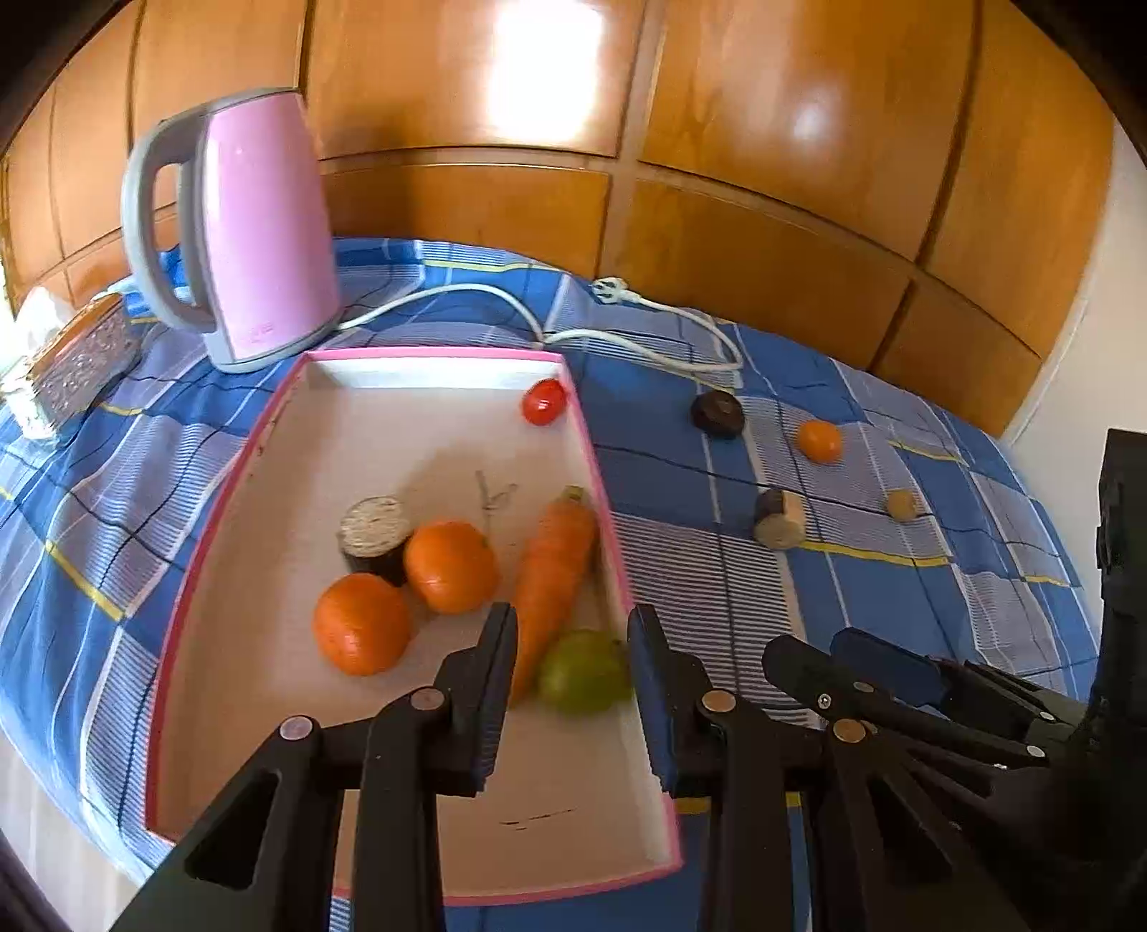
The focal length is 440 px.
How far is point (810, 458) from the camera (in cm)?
30.6
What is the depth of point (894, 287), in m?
0.388
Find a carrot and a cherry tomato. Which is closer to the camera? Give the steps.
Carrot: pixel (555, 566), depth ≈ 17.5 cm
Cherry tomato: pixel (543, 402), depth ≈ 26.0 cm
Comparison: 17.5 < 26.0
Closer: carrot
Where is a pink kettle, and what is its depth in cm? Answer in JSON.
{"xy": [250, 228], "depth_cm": 21.3}
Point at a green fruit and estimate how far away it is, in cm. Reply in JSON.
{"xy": [583, 670], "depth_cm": 14.4}
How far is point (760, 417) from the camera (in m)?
0.331
